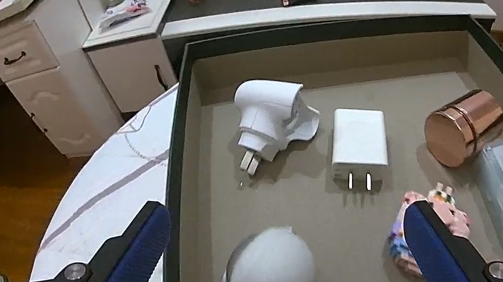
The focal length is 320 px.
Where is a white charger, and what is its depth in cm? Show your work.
Position in the image: (359, 138)
Edge pixels: (358, 187), (361, 109)
Size in pixels = sqrt((361 - 358)^2 + (187 - 109)^2) = 78 px
Actual size: about 5.9 cm
Distance = focal length * actual size / size in pixels = 320 * 5.9 / 78 = 24.2 cm
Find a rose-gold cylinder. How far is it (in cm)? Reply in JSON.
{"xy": [466, 124], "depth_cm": 20.1}
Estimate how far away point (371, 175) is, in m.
0.218
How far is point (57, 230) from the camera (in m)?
0.212
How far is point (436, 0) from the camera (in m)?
0.997
